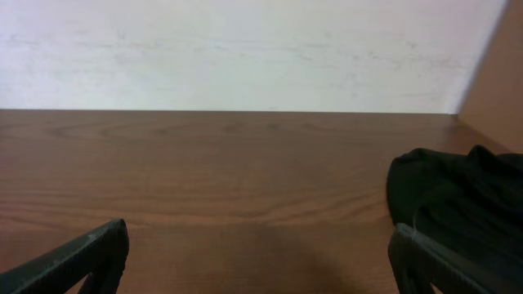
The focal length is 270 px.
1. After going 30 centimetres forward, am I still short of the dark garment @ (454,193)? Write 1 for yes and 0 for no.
0
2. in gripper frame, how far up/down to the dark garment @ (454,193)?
down: 11.9 centimetres
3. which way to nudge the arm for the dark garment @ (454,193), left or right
right
